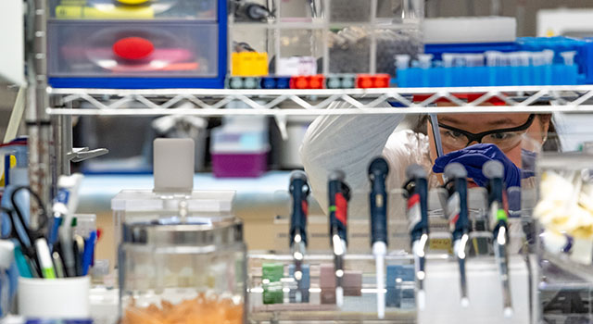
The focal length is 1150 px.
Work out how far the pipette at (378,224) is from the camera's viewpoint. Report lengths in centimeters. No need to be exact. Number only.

133

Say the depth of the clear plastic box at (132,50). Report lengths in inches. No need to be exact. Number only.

56

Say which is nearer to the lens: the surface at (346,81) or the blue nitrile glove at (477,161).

surface at (346,81)

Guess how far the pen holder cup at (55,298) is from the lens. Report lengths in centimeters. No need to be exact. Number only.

127

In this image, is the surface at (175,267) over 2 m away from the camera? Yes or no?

No.

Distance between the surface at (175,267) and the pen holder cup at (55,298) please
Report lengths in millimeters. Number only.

142

